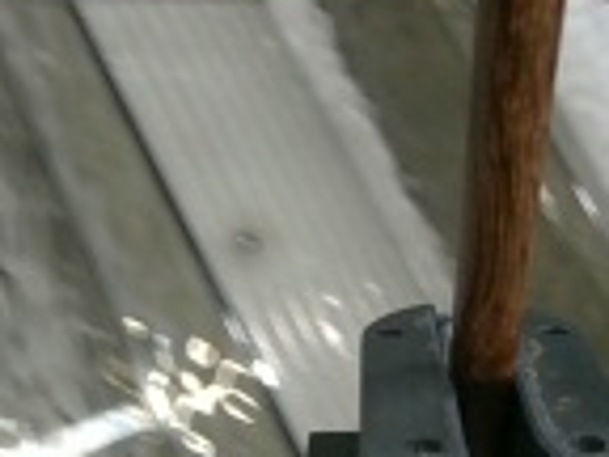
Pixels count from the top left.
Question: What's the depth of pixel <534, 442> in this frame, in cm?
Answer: Approximately 8.1 cm

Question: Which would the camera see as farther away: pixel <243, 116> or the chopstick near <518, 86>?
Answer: Pixel <243, 116>

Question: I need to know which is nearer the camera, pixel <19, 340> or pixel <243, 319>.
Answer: Pixel <19, 340>

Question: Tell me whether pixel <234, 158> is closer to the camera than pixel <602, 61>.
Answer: Yep

